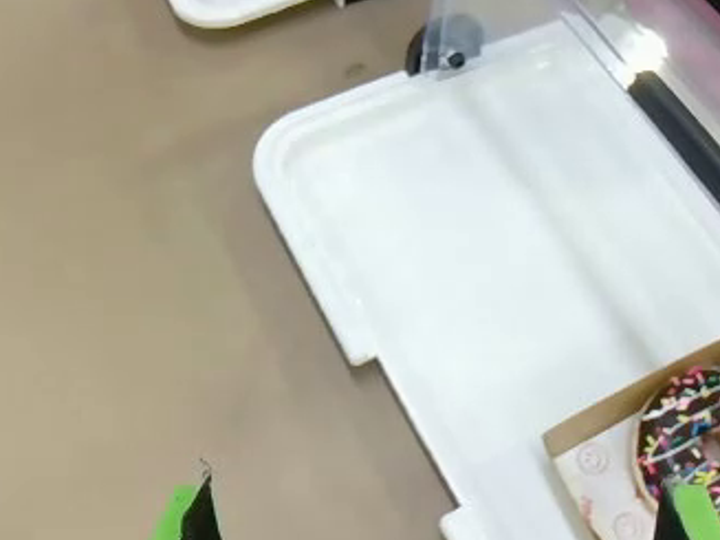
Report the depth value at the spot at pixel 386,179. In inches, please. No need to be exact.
21 in.

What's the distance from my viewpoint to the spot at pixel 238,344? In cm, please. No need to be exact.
48 cm.

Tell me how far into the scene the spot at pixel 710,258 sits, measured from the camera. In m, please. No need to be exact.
0.49 m.

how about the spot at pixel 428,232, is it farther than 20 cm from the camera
Yes.

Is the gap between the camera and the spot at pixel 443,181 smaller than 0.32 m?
No.

